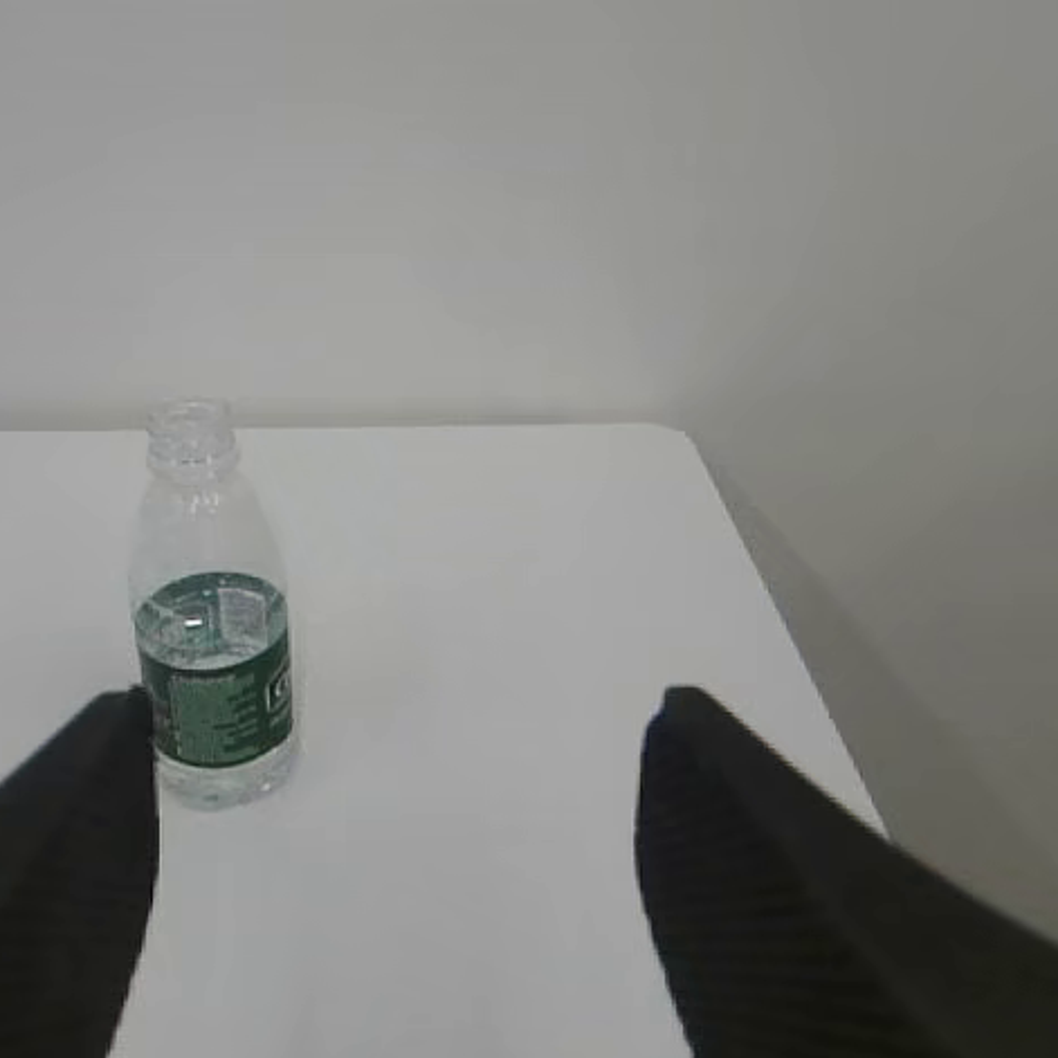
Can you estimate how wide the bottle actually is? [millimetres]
57mm

